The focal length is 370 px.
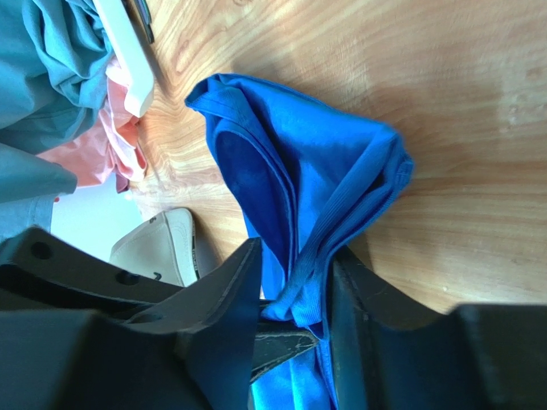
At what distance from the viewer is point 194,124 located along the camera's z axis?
318 millimetres

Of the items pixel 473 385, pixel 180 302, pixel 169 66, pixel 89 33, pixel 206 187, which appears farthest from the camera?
pixel 89 33

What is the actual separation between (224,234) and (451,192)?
26.6 centimetres

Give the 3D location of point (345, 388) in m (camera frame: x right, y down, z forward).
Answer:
(0.016, 0.041, 0.081)

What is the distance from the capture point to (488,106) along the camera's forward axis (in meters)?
0.102

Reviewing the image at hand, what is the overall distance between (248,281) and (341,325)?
3.3cm

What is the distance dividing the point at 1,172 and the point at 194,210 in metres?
0.251

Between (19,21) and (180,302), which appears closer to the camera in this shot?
(180,302)

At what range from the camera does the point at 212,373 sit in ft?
0.200

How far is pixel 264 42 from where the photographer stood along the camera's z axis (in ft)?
0.606

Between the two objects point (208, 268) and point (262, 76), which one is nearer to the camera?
point (262, 76)

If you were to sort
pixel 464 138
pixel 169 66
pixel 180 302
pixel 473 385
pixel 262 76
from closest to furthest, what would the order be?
pixel 473 385
pixel 180 302
pixel 464 138
pixel 262 76
pixel 169 66

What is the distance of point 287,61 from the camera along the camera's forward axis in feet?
0.570

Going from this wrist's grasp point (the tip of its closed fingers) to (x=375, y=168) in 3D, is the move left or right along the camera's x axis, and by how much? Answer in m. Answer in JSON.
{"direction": "right", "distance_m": 0.025}

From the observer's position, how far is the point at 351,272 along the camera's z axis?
10.3 centimetres

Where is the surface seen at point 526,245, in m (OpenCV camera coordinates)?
(0.077, 0.012, 0.107)

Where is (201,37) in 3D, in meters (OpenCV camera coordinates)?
(-0.047, -0.110, 0.242)

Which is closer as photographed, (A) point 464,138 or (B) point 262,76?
(A) point 464,138

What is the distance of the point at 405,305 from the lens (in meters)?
0.079

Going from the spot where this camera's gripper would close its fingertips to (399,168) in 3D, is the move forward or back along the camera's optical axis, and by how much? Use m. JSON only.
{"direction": "back", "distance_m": 0.032}

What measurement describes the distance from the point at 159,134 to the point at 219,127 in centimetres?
26.9

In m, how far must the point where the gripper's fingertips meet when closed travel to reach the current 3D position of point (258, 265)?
0.027

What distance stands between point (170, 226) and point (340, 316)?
426 millimetres

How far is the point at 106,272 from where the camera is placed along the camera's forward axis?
0.499 ft

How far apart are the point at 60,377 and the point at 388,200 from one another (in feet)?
0.342

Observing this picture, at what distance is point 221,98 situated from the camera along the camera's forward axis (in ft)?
0.580

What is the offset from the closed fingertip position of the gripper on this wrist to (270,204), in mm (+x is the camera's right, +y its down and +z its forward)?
(-9, -17, 45)
